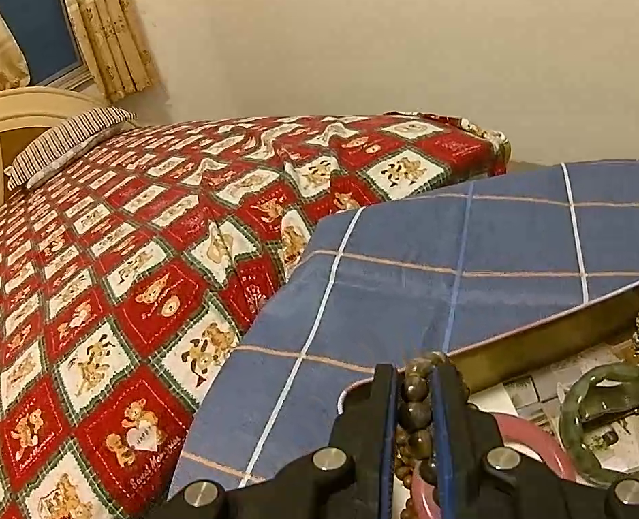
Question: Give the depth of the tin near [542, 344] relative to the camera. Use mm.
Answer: 197mm.

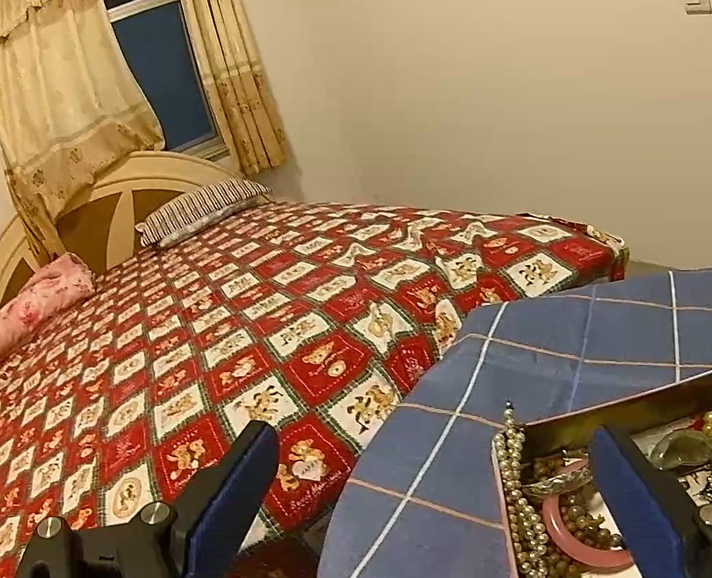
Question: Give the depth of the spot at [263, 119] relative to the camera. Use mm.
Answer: 2160mm.

